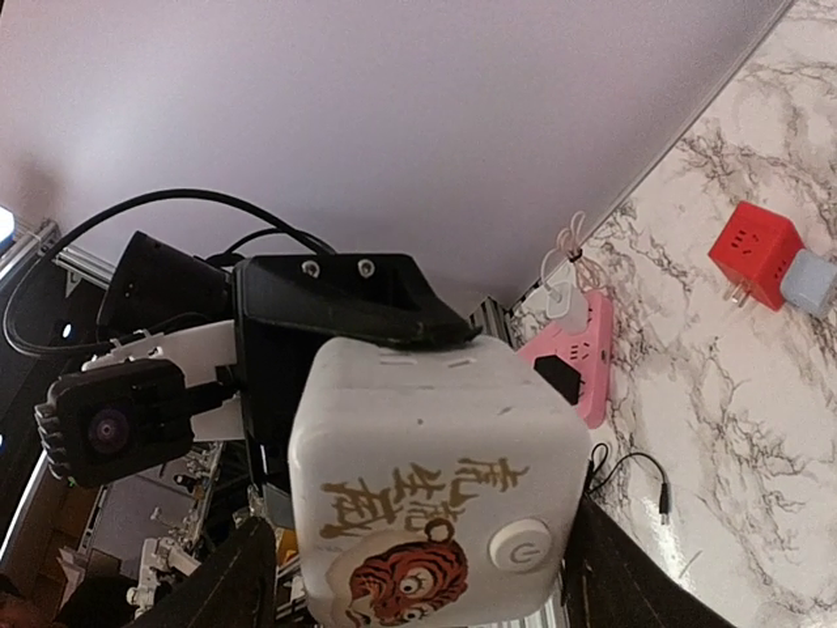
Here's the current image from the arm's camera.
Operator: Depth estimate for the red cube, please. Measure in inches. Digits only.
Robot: 10.8
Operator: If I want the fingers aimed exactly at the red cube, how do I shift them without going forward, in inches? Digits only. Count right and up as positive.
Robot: (10.4, 0.3)
